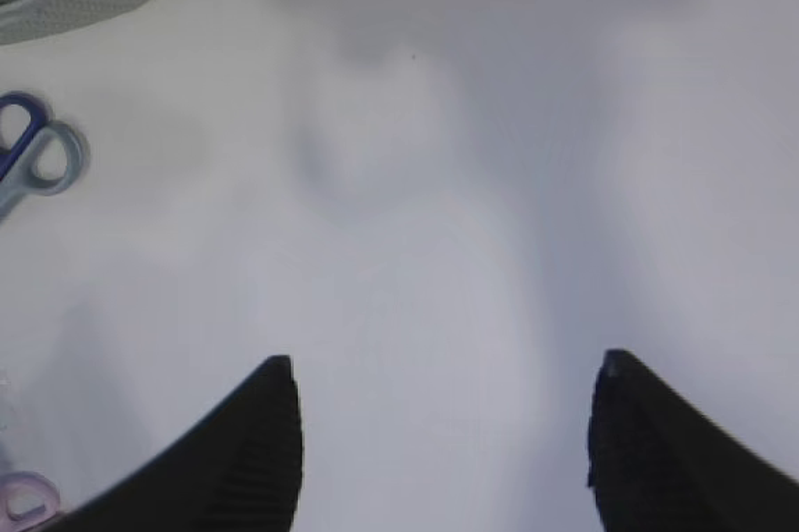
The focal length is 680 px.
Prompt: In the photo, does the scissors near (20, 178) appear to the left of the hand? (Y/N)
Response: Y

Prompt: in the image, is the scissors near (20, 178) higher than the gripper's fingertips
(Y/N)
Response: Y.

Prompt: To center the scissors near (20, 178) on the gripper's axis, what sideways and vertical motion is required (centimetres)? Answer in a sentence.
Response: It's 19.4 cm to the left and 3.9 cm down.

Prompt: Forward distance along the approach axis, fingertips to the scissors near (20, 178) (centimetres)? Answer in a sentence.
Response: I'd say 20.9 cm.

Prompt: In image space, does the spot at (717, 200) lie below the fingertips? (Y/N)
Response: N.

